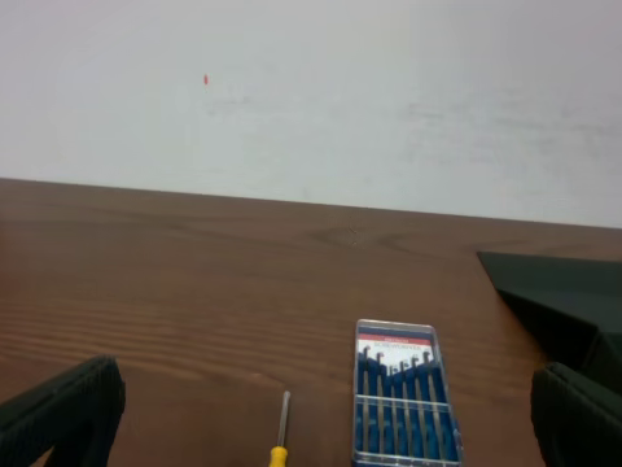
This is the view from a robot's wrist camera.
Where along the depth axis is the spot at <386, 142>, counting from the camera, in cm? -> Around 58 cm
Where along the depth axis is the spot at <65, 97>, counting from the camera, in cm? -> Around 61 cm
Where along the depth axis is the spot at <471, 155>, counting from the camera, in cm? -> Around 57 cm
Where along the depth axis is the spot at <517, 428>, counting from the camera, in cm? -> Around 29 cm
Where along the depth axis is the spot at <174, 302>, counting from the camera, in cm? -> Around 41 cm
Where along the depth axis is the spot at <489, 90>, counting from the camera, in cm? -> Around 53 cm
